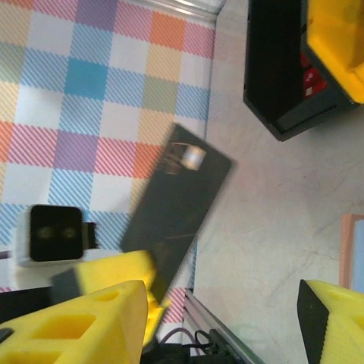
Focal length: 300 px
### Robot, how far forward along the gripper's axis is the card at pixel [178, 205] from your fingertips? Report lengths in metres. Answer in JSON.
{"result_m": 0.064}

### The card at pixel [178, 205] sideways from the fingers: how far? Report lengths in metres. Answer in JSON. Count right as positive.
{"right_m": -0.022}

